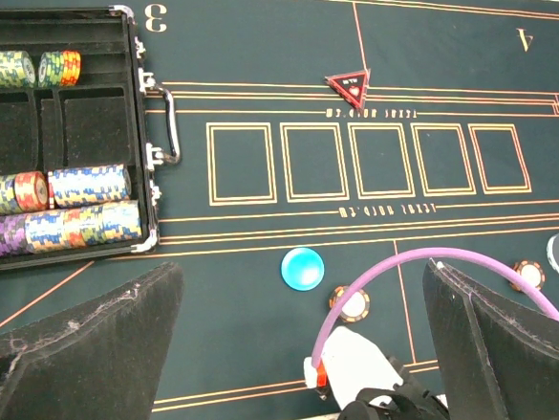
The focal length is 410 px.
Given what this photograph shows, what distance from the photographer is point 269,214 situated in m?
0.50

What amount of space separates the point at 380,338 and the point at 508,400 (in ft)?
1.35

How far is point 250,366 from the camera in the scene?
0.45 metres

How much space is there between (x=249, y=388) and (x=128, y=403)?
0.36 metres

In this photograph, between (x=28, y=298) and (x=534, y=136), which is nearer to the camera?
(x=28, y=298)

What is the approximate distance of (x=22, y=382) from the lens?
71mm

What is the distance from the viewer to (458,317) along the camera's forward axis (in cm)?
10.9

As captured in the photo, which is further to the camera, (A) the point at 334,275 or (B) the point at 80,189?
(A) the point at 334,275

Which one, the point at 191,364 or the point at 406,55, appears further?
the point at 406,55

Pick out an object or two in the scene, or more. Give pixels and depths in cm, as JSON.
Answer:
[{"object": "red triangular marker", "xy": [348, 83], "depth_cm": 56.8}, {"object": "open case", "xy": [145, 128], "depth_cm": 48.8}, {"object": "blue disc", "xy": [303, 270], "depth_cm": 48.1}]

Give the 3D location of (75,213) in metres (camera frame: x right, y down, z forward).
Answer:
(-0.200, 0.004, 0.431)

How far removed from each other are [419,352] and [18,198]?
45.6cm

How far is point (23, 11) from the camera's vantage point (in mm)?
510

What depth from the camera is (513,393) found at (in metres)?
0.08

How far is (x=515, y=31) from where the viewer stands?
0.65 m

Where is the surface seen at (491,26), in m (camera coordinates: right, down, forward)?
(0.346, -0.300, 0.643)

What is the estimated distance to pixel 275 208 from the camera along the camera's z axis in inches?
19.90

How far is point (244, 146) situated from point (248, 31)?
0.577 ft
